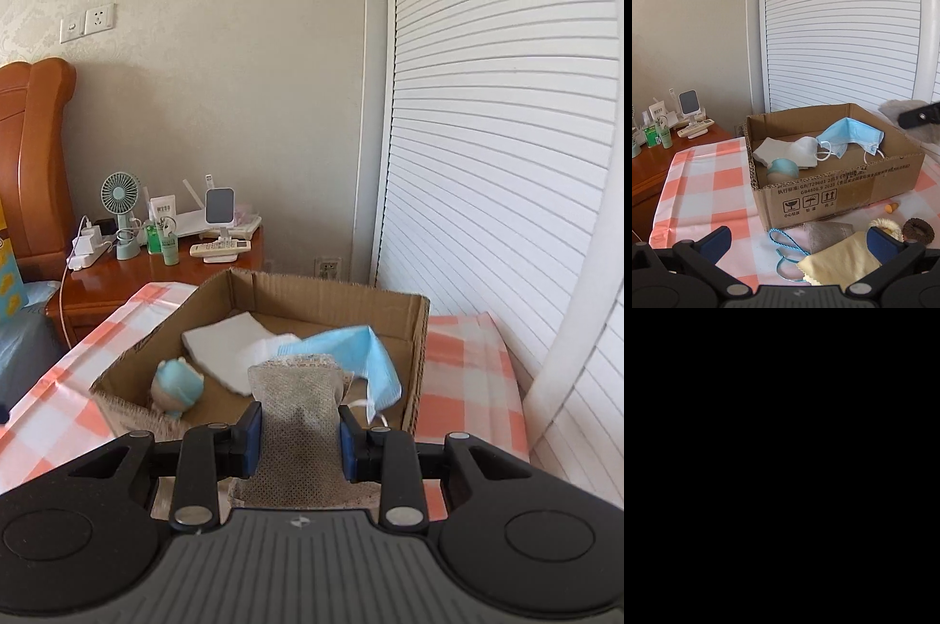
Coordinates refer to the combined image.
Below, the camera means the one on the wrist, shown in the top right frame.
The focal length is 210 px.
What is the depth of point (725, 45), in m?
0.768
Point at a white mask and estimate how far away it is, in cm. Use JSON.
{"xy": [793, 153], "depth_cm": 37.1}
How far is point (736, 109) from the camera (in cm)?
98.6
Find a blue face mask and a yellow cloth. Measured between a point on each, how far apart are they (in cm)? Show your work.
Blue face mask: at (850, 137), depth ≈ 40.9 cm
Yellow cloth: at (841, 264), depth ≈ 19.5 cm
Difference in the image plane ≈ 17.9 cm
Depth difference = 40.9 - 19.5 = 21.4 cm
Straight-line distance = √(difference in the image plane² + depth difference²) = √(17.9² + 21.4²) = 27.9 cm
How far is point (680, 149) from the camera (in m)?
0.573
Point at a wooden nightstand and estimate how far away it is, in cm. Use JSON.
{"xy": [653, 162], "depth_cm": 52.2}
